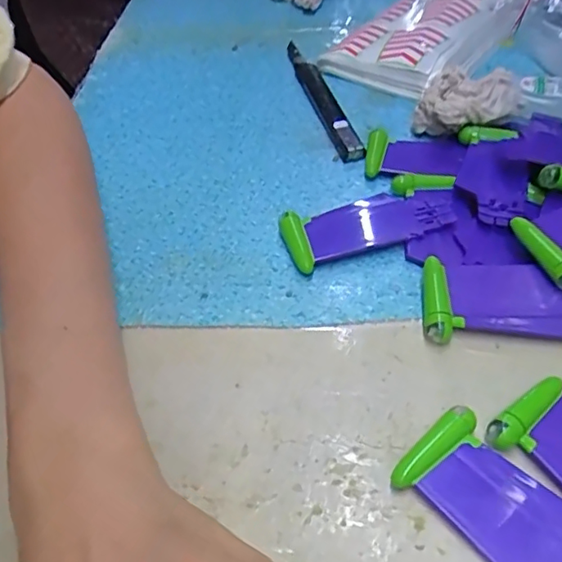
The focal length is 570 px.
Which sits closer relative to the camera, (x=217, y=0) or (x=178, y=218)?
(x=178, y=218)

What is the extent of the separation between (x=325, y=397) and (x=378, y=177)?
0.495 ft

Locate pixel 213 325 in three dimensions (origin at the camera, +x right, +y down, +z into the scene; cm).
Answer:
(-3.3, 2.2, 28.1)

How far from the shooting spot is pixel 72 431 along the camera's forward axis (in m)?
0.203

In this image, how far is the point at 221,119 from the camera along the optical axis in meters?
0.400

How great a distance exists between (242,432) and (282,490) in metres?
0.031

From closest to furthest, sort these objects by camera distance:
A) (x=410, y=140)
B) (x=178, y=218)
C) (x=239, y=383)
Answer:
(x=239, y=383) < (x=178, y=218) < (x=410, y=140)

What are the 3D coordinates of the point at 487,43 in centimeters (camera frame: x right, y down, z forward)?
(16.2, -18.7, 44.9)

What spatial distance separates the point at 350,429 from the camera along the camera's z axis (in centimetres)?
24.3

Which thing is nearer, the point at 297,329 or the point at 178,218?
the point at 297,329

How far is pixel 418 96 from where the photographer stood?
1.306 feet

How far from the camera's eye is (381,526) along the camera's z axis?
214 mm

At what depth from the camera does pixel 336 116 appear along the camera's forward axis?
37.9 cm

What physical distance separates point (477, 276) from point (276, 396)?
11.6 cm

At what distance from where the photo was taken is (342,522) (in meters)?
0.216

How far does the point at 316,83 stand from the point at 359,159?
0.097 metres

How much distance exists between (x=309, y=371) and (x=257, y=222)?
104 millimetres

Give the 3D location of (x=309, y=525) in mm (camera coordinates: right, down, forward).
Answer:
(11, 93, 216)

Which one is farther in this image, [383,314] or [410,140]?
[410,140]

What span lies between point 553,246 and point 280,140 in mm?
189

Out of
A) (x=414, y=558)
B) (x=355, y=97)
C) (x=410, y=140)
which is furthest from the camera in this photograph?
(x=355, y=97)

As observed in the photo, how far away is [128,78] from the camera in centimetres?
44.3

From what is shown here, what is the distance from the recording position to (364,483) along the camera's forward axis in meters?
0.225
